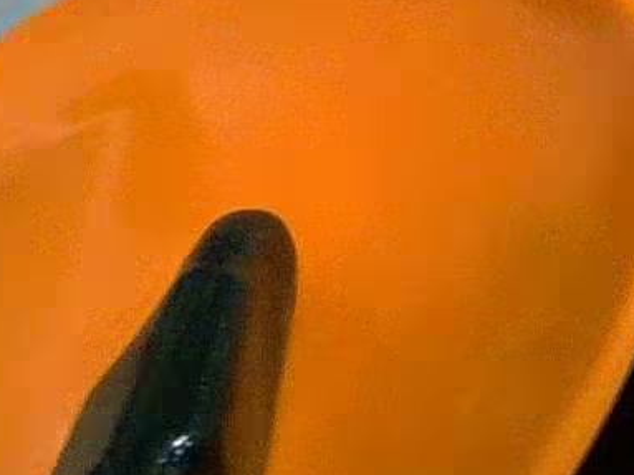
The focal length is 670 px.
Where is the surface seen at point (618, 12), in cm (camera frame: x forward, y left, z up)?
(8.9, -4.1, 3.1)

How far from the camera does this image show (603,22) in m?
0.09

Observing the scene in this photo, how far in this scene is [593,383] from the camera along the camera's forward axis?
0.06 meters

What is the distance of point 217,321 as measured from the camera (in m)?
0.07

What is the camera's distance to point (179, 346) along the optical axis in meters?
0.07

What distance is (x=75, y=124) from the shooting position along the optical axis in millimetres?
196

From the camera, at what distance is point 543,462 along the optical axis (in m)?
0.06

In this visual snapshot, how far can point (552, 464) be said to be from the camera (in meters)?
0.06

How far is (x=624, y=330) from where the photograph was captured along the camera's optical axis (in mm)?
63

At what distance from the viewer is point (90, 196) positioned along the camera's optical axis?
177 mm
